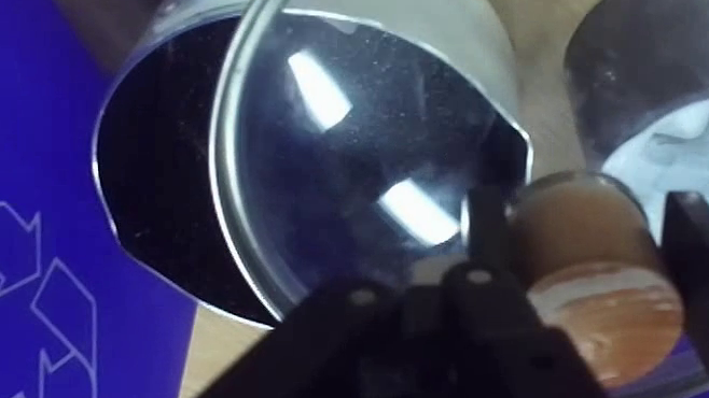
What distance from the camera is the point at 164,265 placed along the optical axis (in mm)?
341

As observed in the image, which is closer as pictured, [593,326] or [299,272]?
[593,326]

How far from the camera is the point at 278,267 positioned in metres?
0.23

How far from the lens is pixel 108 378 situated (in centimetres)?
32.3

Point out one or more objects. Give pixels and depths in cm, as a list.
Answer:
- pot [169, 155]: 36.6 cm

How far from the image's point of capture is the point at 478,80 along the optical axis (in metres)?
0.20

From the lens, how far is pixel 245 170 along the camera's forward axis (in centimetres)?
21.7

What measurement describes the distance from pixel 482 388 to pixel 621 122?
0.406ft

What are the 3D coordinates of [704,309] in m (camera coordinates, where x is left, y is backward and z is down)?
(-0.065, -0.142, 0.021)

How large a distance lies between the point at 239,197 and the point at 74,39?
0.594 ft

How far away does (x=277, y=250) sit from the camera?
0.23m

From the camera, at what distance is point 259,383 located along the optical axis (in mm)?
102

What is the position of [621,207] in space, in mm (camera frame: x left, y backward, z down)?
(-56, -161, 2)

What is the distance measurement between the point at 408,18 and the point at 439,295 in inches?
3.47

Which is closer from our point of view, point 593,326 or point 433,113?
point 593,326

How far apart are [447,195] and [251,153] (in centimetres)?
5.5

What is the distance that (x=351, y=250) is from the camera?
23.0 cm

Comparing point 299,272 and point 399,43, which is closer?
point 399,43
